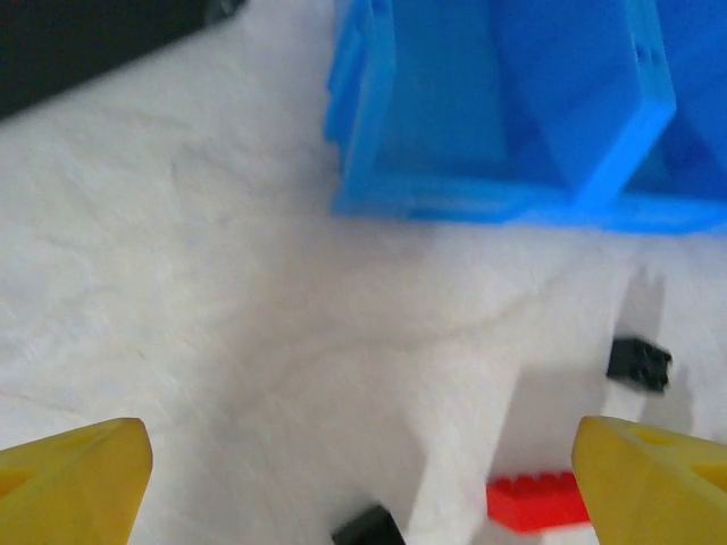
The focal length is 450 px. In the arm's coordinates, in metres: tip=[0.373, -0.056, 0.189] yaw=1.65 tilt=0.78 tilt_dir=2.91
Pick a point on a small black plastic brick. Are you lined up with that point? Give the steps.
Small black plastic brick: pixel (640, 363)
Spot straight below the gripper: (272, 417)
Error right in the image ≈ 0.239 m
Error up in the image ≈ 0.031 m
Image right, in the arm's axes = (cos(yaw), sin(yaw)) = (cos(1.65), sin(1.65)) = (-0.079, 0.997)
Image up, in the arm's axes = (-sin(yaw), cos(yaw)) = (-0.997, -0.079)
Move = error right · image right + error up · image up = 0.239 · (-0.079, 0.997) + 0.031 · (-0.997, -0.079) = (-0.050, 0.236) m
New position = tip + move = (0.373, -0.056) + (-0.050, 0.236) = (0.323, 0.180) m
Distance to move = √((-0.050)² + 0.236²) = 0.241 m
Lined up (within 0.02 m)? 0.241 ≥ 0.02, so no
